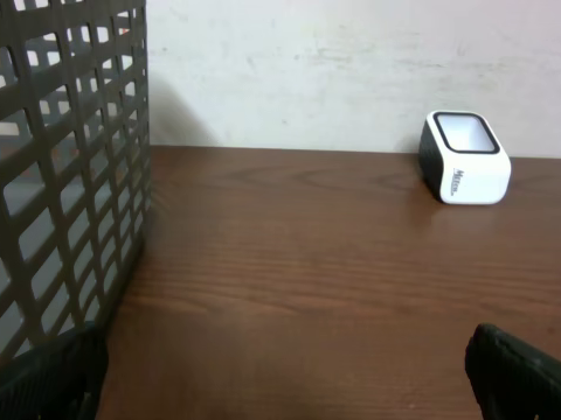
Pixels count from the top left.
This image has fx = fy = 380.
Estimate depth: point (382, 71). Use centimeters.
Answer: Close to 55.6 centimeters.
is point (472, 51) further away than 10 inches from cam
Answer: yes
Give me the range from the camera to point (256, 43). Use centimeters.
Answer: Approximately 53.2 centimeters.
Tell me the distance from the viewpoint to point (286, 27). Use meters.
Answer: 0.522 meters.
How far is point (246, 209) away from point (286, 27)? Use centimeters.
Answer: roughly 26.3 centimeters
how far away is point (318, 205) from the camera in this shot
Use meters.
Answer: It's about 0.476 meters away.
